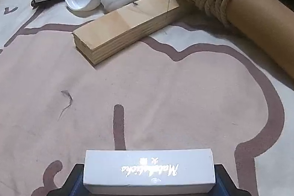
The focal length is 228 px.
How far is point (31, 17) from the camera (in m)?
0.238
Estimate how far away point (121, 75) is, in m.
0.167
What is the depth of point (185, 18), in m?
0.204
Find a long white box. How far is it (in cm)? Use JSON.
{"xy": [148, 171], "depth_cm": 10.4}
